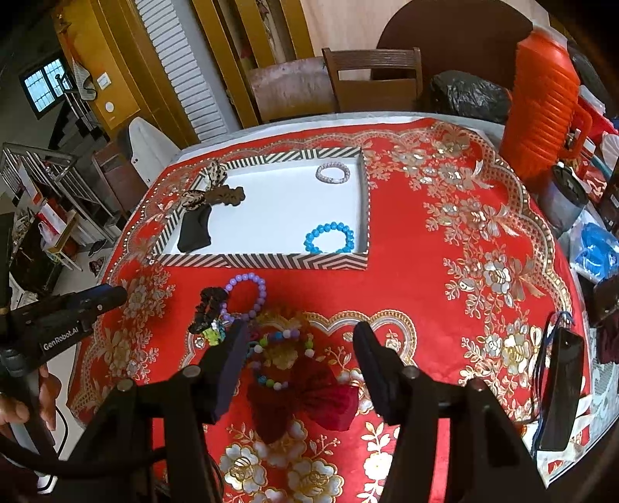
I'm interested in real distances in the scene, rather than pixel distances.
A straight line from the spot at (127,175) to the spot at (335,295) would be 118.5 cm long.
Straight-line distance, the spot at (358,110) to the spot at (485,201): 71.5 cm.
The distance from the camera to the spot at (358,110) is 78.6 cm.
Looking through the camera, the spot at (223,154) is about 54.1 cm away.
The vector from the spot at (440,264) to the spot at (344,329) has a length of 14.6 cm.
